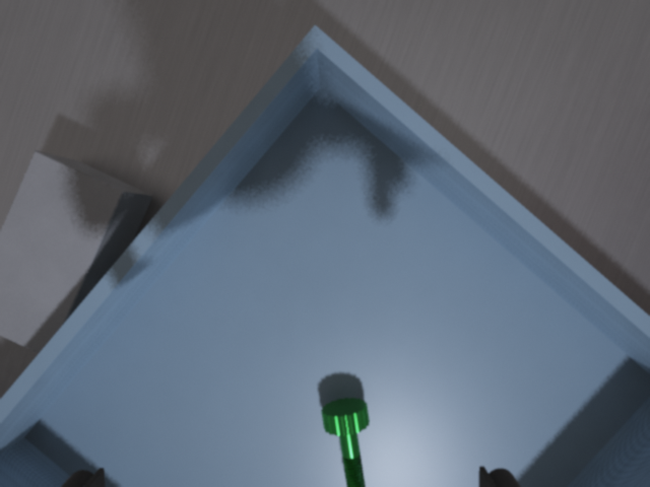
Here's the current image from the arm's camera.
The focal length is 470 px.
Is the block near (61, 244) less than 100 millimeters out from the lens?
A) No
B) Yes
A) No
The bolt near (347, 425) is how far from the camera?
A) 232 millimeters
B) 430 millimeters
A) 232 millimeters
How far back from the lens is the bin near (335, 306)?
A) 440 millimeters
B) 253 millimeters
B) 253 millimeters
Estimate depth: the surface at (527, 181).
A) 499 millimeters
B) 252 millimeters
C) 986 millimeters
D) 127 millimeters
B) 252 millimeters
Checking: how far is the surface at (350, 240) from my camera right now?
A) 252 millimeters
B) 133 millimeters
A) 252 millimeters
